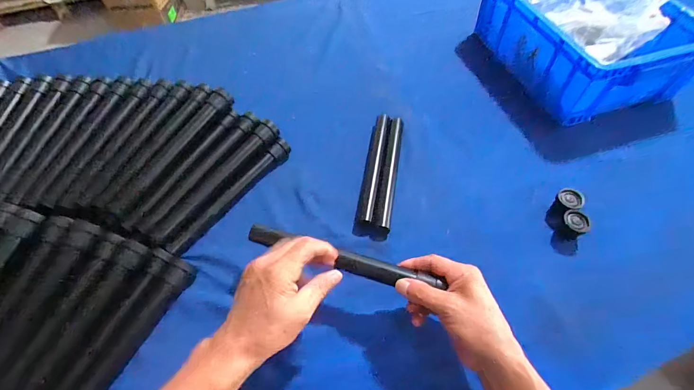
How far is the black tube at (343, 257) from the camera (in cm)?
41.3
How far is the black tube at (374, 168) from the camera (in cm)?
56.7
